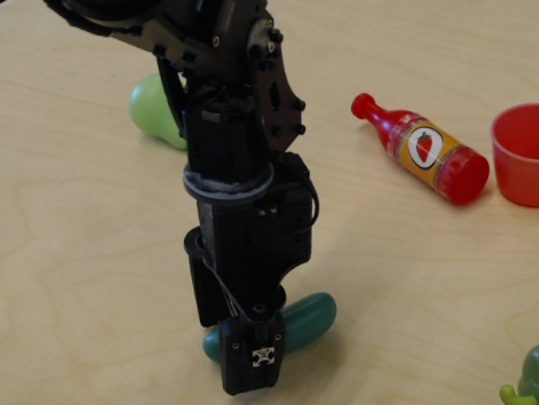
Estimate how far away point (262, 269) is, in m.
0.382
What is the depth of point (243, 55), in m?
0.309
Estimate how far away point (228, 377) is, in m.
0.392
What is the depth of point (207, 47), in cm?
29.0
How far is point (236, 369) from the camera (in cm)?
38.5
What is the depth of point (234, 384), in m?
0.395
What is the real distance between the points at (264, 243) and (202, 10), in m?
0.121
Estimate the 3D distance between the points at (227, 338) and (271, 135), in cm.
9.5
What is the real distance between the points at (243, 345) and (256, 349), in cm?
1.1
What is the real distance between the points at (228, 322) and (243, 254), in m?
0.032
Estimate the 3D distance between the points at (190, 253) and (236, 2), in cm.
16.0
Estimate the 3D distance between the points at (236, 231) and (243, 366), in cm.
7.1
